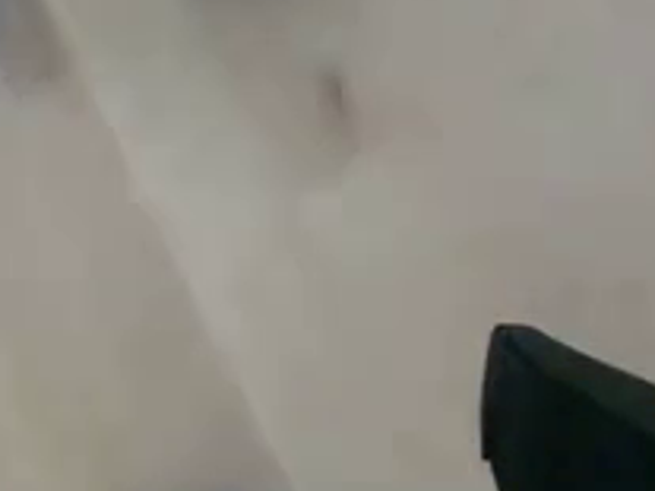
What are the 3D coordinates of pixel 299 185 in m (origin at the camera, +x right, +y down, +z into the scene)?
(-0.010, -0.019, 0.324)

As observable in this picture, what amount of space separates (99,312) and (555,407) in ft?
0.880

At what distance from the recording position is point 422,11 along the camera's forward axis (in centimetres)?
31.0

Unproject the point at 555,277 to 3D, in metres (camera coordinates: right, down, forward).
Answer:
(0.060, 0.008, 0.304)

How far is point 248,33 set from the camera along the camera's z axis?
0.325 metres

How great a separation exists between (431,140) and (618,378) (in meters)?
0.216

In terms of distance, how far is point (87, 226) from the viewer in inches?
13.64

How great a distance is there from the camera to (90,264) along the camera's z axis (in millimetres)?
347

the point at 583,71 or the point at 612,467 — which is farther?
the point at 583,71

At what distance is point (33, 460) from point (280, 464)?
0.093 metres

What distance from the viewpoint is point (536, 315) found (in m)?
0.306

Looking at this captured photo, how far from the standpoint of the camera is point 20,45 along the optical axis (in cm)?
35.0

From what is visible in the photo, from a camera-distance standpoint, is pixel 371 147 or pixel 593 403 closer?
pixel 593 403

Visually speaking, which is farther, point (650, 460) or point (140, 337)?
point (140, 337)

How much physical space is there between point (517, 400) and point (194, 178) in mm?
240

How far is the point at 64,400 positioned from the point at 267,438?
0.075 meters

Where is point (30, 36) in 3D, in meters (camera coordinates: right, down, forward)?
(-0.104, -0.074, 0.349)

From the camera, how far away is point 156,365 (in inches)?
13.46

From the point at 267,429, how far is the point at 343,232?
6.7 cm

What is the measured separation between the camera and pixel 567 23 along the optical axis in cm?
29.9

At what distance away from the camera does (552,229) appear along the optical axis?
303 millimetres
